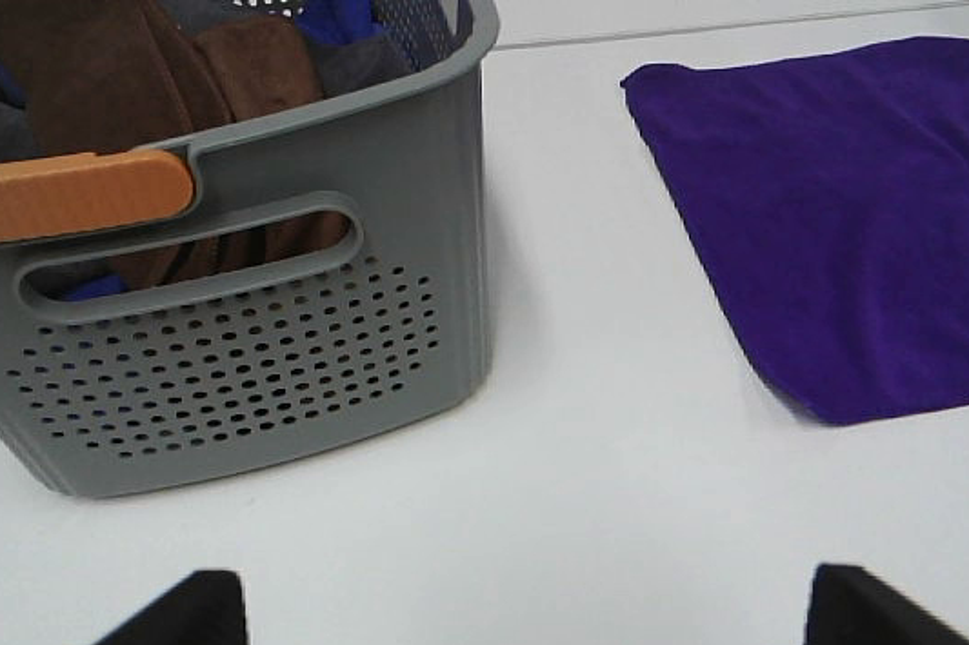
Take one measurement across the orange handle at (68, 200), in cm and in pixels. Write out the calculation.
Real span ≈ 2.4 cm
Endpoints: (63, 157), (72, 235)
Span in pixels = sqrt((72 - 63)^2 + (235 - 157)^2) = 79 px
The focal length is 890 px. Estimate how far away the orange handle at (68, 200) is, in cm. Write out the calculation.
Depth = focal length * real span / span in pixels = 890 * 2.4 / 79 = 27.0 cm
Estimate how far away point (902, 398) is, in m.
0.459
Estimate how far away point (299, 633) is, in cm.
38.6
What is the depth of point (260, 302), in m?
0.348
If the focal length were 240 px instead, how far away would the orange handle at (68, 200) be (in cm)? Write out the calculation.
Depth = focal length * real span / span in pixels = 240 * 2.4 / 79 = 7.3 cm
